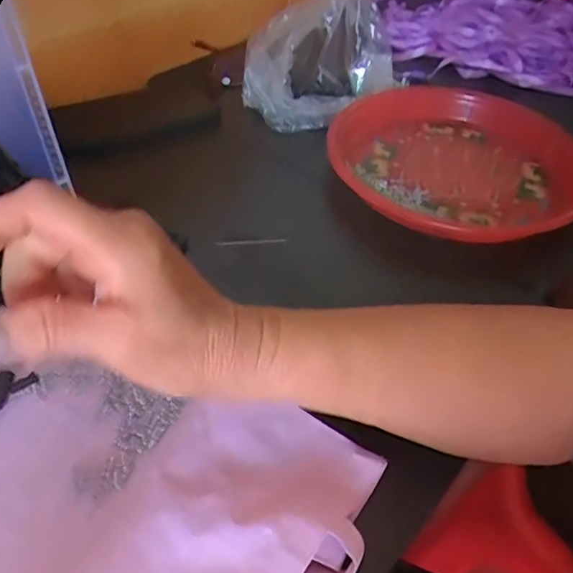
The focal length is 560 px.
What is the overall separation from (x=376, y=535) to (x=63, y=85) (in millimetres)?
577

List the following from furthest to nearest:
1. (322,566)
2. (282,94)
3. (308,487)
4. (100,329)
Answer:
(282,94), (308,487), (322,566), (100,329)

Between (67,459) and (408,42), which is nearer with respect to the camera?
(67,459)

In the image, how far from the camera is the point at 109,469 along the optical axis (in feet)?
1.03

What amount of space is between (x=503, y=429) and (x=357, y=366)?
9.0 cm

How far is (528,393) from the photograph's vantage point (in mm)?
293

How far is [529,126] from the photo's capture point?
0.55 meters

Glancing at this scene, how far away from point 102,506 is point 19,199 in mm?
165

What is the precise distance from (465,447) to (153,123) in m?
0.49

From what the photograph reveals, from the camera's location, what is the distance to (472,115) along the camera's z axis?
1.989ft

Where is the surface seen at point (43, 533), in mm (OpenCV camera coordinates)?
(-123, 125, 287)

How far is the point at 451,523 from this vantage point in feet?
2.15

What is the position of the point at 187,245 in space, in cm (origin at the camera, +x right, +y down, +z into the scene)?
(-8.3, -3.4, 46.6)

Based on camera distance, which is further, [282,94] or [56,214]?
[282,94]

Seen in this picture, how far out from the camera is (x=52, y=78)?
24.64 inches

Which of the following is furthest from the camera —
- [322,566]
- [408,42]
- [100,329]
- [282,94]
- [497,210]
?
[408,42]

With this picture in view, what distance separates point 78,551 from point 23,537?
3.5 cm

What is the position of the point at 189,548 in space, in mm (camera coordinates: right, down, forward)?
(-46, 125, 271)

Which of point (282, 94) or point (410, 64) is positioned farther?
point (410, 64)

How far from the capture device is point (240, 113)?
58.2 cm

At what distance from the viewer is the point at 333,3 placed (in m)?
0.55

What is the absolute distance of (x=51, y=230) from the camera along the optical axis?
227 millimetres

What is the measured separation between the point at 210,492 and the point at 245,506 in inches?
0.80
